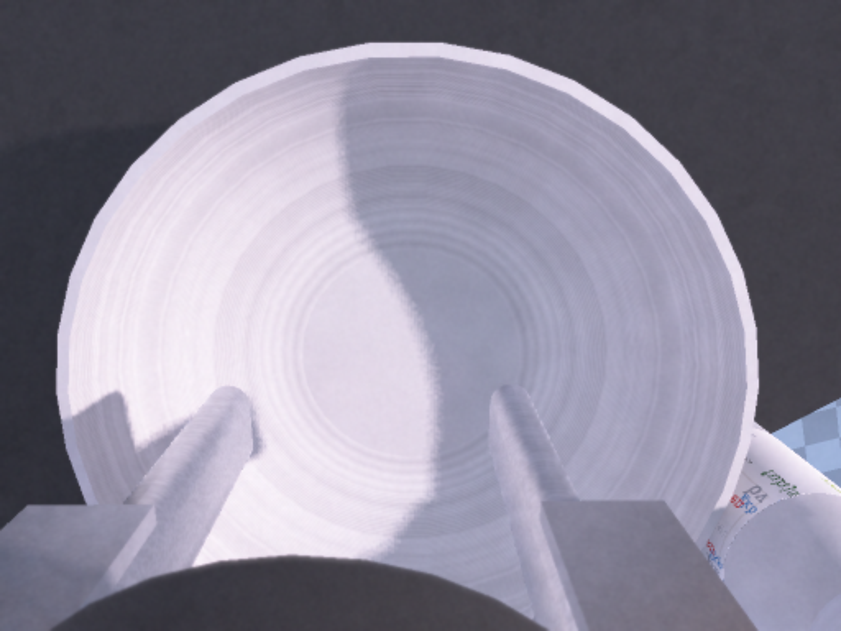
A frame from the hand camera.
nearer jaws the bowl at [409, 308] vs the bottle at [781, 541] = The bowl.
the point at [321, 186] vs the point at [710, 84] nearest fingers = The point at [321, 186].
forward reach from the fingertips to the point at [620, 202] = 2.7 centimeters.
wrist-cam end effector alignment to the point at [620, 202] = 6.9 centimeters to the right, 5.3 centimeters up.
